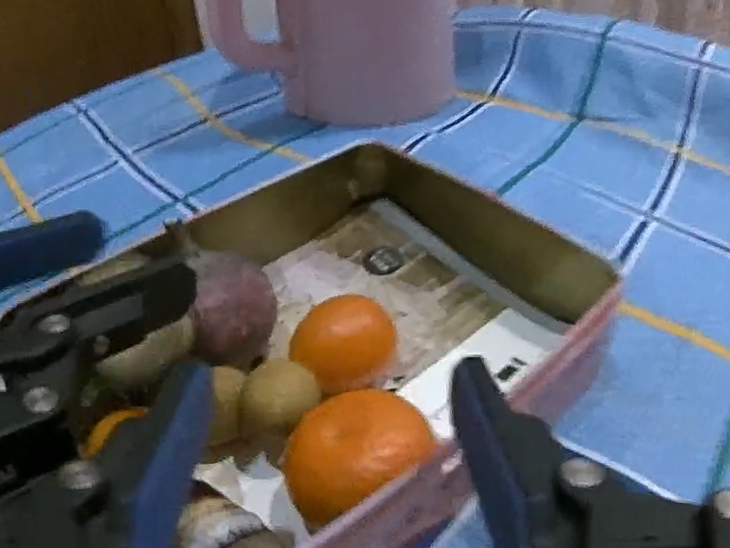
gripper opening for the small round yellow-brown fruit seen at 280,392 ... 1.1 inches
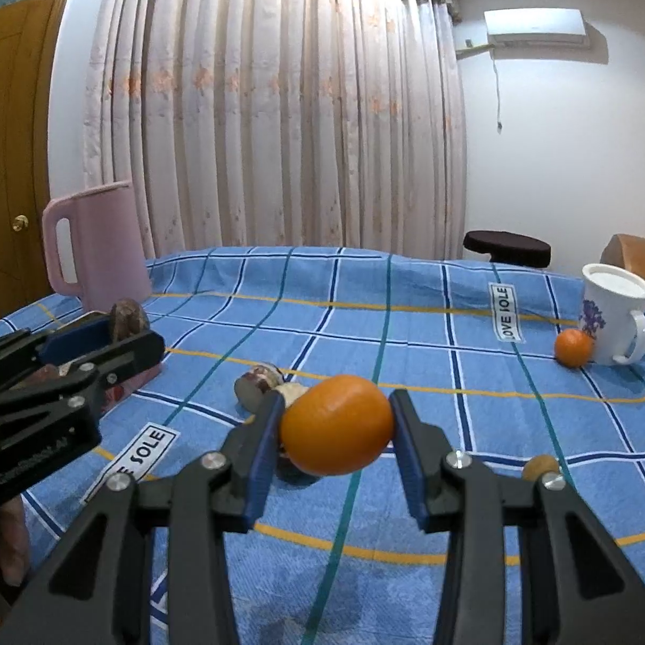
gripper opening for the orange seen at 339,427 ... 1.5 inches
